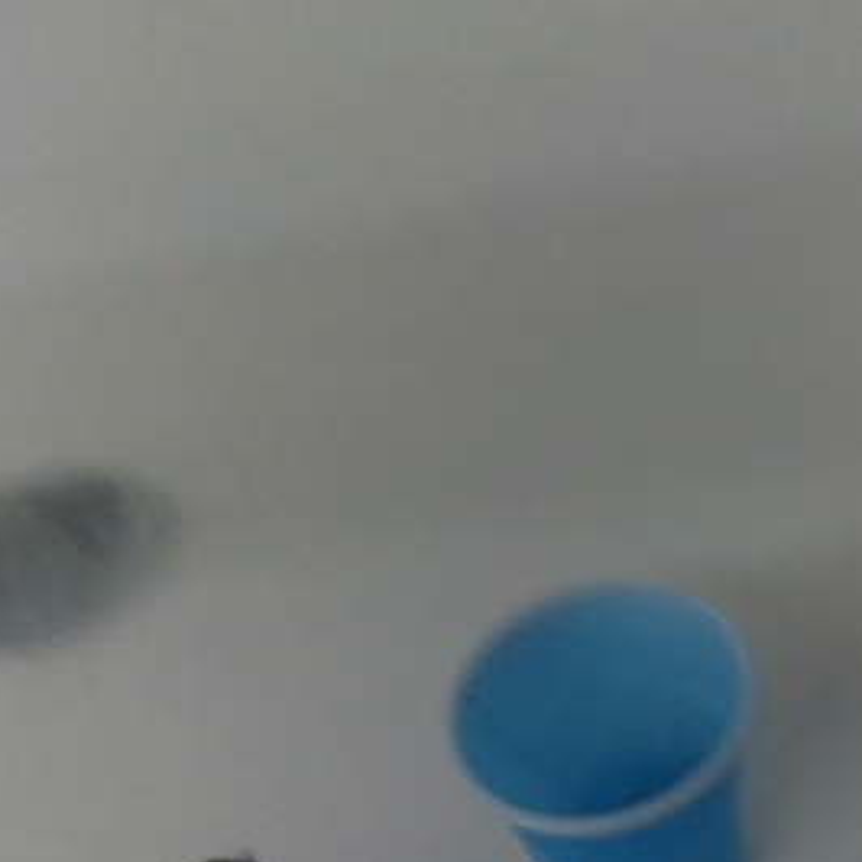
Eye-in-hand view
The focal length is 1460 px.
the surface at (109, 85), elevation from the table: 9 cm
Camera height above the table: 31 cm
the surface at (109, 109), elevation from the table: 8 cm
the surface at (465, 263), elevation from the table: 0 cm
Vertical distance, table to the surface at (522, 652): 7 cm
